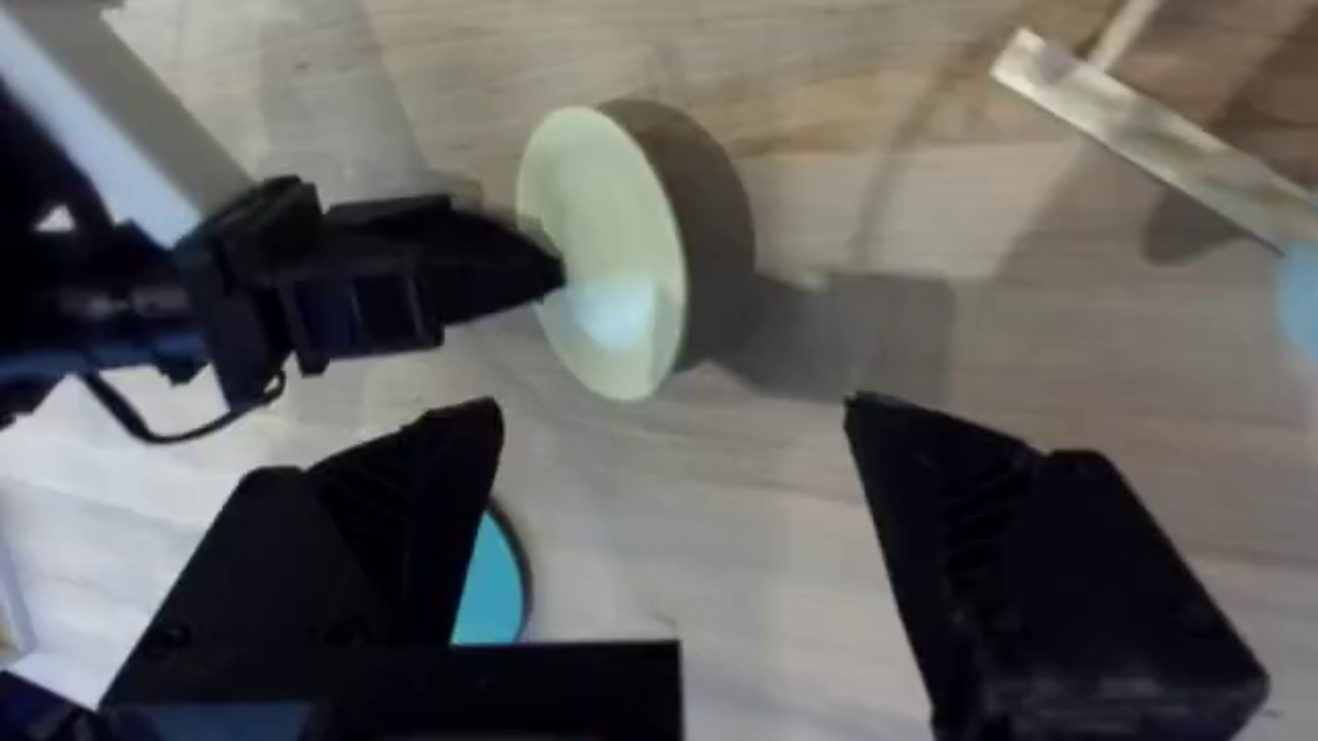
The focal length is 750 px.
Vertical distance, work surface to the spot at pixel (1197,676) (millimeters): 195
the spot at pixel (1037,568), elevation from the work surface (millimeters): 184
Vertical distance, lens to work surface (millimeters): 279
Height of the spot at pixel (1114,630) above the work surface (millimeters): 192
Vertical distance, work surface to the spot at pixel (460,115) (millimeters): 0
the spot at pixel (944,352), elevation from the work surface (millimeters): 0
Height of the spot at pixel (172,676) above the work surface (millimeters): 241
